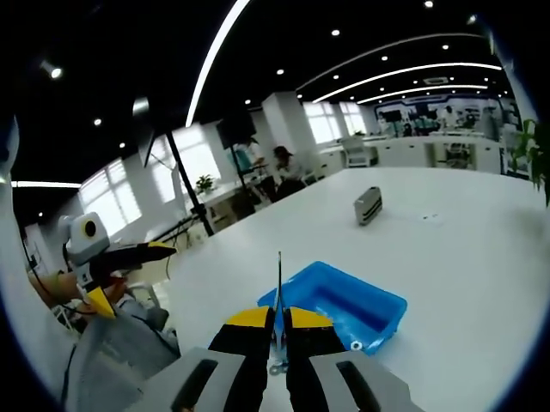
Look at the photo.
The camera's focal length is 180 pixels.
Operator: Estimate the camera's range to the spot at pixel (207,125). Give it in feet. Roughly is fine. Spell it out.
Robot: Thirteen feet
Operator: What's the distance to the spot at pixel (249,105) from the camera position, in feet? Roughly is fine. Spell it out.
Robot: Thirteen feet
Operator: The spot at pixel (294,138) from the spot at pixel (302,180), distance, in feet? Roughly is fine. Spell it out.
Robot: Six feet
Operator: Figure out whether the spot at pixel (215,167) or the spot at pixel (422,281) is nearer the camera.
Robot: The spot at pixel (422,281)
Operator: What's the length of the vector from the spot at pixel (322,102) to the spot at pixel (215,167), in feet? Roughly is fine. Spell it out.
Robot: Fourteen feet
